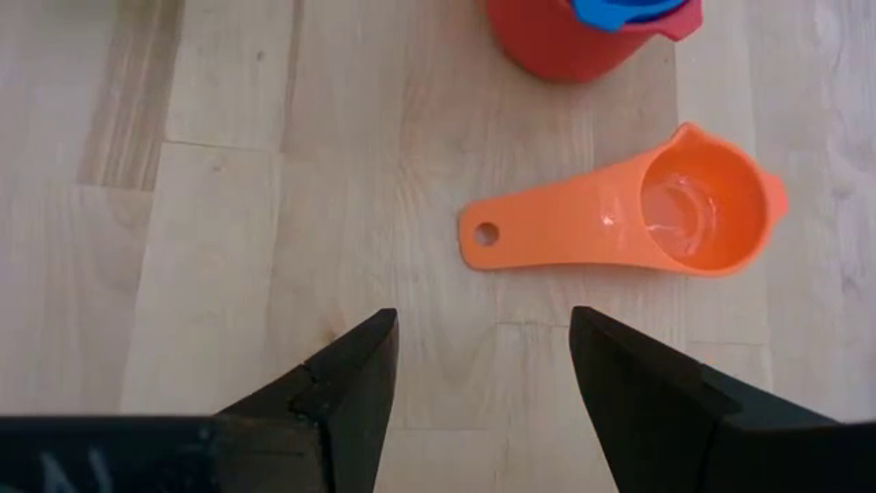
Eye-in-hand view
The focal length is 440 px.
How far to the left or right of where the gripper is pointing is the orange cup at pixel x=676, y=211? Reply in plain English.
Measured left/right from the fingertips, the orange cup at pixel x=676, y=211 sits 9.9 centimetres right.
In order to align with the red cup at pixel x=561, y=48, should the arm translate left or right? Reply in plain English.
Compared with the jaws, the red cup at pixel x=561, y=48 is off to the right.
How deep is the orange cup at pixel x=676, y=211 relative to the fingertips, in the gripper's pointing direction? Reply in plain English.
The orange cup at pixel x=676, y=211 lies ahead of the gripper tips, along the gripper axis, by 10.2 centimetres.
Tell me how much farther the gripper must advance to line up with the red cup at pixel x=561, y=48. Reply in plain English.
Ignoring sideways offset, the red cup at pixel x=561, y=48 is ahead of the fingertips along the approach axis by 10.4 centimetres.
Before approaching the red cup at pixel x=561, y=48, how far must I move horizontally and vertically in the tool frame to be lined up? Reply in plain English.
To center the red cup at pixel x=561, y=48 on the tool axis, the gripper moves 3.9 centimetres right and 6.9 centimetres up.
